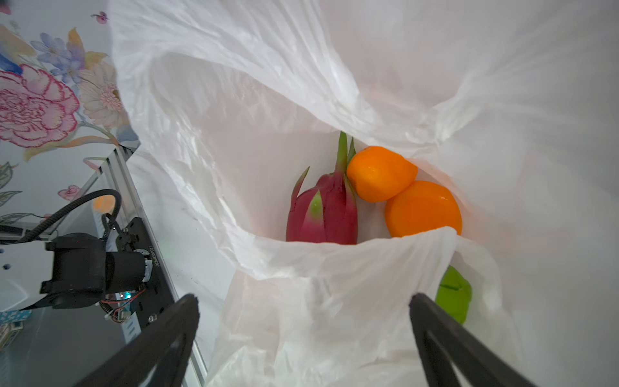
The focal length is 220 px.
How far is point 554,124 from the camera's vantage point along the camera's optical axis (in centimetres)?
24.0

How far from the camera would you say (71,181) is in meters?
0.530

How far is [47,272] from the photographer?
0.851 ft

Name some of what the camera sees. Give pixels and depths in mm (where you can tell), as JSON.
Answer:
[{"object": "green fruit", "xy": [454, 294], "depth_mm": 192}, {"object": "magenta dragon fruit", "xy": [321, 214]}]

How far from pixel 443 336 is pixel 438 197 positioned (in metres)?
0.173

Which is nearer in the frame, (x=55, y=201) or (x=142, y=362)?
(x=142, y=362)

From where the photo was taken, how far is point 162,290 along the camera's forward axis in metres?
0.372

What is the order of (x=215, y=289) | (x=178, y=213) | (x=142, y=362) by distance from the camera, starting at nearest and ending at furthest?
(x=142, y=362)
(x=215, y=289)
(x=178, y=213)

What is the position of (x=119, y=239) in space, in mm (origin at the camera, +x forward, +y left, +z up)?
(437, 366, -106)

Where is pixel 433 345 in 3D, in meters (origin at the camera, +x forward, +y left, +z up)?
(0.081, -0.049, -0.057)

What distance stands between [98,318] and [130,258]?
169mm

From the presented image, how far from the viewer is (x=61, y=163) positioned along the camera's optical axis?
1.624ft

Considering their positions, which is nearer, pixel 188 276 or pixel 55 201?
pixel 188 276

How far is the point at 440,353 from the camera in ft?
0.257

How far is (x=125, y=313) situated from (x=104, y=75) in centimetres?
44.2

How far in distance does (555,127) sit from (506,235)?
0.412 ft

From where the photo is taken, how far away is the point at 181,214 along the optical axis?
1.341ft

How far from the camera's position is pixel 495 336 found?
0.708 ft
